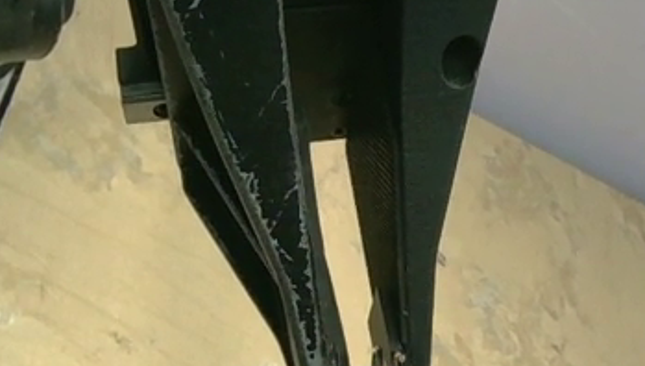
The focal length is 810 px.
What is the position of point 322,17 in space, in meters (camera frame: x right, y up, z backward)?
(0.000, 0.030, -0.148)

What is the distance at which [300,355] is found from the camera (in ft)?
0.52

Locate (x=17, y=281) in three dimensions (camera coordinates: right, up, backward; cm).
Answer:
(-15.6, -5.2, -42.6)

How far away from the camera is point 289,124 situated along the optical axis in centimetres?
14.3

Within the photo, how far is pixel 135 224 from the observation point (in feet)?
1.60

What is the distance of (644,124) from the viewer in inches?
31.79

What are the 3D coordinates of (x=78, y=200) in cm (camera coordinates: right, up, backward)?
(-13.9, -1.1, -47.6)

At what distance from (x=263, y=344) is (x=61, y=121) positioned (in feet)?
0.60

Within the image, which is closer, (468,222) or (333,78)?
(333,78)

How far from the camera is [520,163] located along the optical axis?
761 millimetres

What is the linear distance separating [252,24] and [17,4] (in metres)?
0.26

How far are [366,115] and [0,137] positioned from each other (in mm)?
366

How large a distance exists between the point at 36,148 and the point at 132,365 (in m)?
0.14

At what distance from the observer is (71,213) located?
469 mm

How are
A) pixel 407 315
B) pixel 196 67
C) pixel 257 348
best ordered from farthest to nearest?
pixel 257 348, pixel 407 315, pixel 196 67

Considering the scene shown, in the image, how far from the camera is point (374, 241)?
17.0 cm

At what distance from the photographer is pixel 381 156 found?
0.16 m

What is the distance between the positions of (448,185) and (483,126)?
2.054 ft

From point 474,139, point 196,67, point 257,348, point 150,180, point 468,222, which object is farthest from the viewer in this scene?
point 474,139

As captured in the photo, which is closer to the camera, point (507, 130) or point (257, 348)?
point (257, 348)

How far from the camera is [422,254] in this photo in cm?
15.5

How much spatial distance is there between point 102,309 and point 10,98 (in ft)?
0.48
